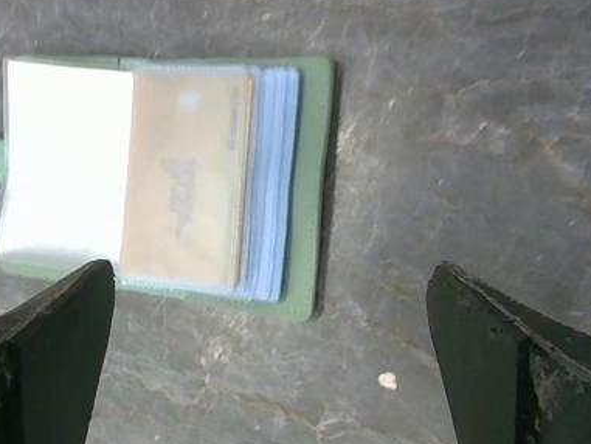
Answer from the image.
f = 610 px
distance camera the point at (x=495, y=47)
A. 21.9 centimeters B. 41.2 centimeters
A.
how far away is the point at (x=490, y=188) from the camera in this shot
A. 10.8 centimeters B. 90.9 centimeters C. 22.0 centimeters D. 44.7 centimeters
C.
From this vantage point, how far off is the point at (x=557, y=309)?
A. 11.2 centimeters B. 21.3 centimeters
B.
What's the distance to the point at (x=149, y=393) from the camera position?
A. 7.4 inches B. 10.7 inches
B.
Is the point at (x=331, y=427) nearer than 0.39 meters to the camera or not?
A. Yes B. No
A.
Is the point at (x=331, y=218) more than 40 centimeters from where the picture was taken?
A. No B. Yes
A.
